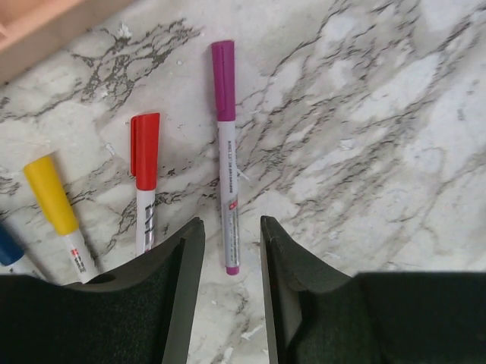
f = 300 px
Query: From the wrist camera view, how far is the red cap at (x=144, y=125) from the fingertips? I need it in centimetres. Answer in a sentence.
Result: The red cap at (x=144, y=125) is 6.6 centimeters away.
Query: How far is it, along the gripper's heading, from the fingertips to the magenta cap at (x=223, y=49)? I need it in centimetres. Tell me briefly.
Result: 6.8 centimeters along the approach axis.
Query: what's the side-to-side gap from the fingers to the magenta cap at (x=223, y=49)
I need it in centimetres. Tell me briefly.
Result: Approximately 0.3 centimeters left.
